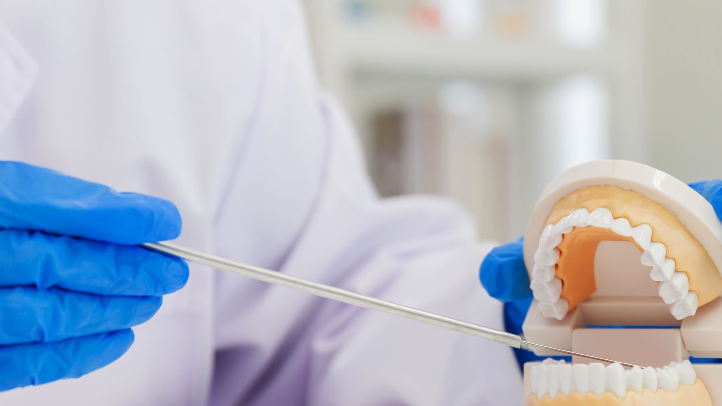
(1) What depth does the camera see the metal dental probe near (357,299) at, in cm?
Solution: 37.3 centimeters or so.
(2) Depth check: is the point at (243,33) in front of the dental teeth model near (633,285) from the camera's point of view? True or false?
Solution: False
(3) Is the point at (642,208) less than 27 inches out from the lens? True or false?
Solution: True
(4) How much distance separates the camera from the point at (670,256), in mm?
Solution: Looks like 358 millimeters.
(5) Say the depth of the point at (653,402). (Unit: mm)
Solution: Roughly 354 millimeters from the viewpoint.
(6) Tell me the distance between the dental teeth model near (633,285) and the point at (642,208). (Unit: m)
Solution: roughly 0.039 meters
